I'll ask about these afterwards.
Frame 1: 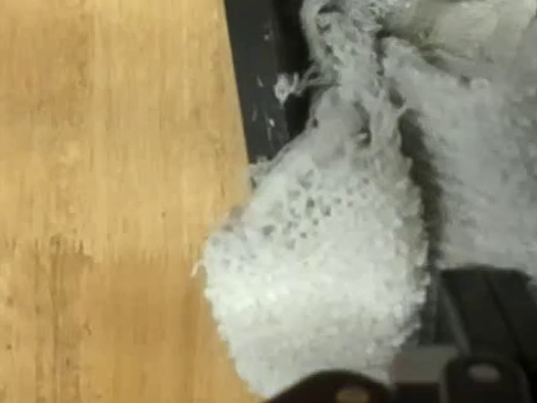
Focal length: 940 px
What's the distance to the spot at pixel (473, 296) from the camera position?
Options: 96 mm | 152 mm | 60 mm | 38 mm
152 mm

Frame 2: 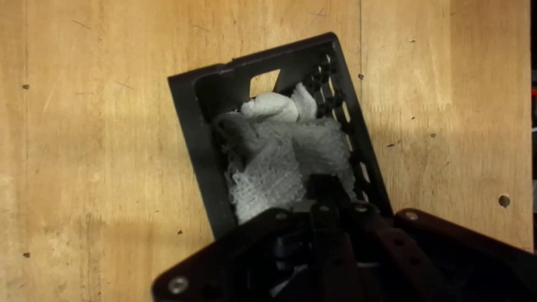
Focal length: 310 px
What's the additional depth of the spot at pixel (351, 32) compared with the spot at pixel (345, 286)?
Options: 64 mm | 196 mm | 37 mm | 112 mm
196 mm

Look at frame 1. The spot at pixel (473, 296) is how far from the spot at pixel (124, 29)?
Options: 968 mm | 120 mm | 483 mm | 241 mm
241 mm

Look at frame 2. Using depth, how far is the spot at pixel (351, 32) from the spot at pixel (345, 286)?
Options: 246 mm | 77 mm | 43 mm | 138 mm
246 mm

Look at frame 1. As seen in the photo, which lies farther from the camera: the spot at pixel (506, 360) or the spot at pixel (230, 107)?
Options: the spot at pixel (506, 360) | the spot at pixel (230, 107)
the spot at pixel (230, 107)

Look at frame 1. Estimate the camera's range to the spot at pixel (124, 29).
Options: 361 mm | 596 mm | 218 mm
361 mm

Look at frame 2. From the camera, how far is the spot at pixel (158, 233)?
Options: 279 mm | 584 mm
279 mm

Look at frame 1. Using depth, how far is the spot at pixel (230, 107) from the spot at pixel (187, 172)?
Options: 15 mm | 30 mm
30 mm

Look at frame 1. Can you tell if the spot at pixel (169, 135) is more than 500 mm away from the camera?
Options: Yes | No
No

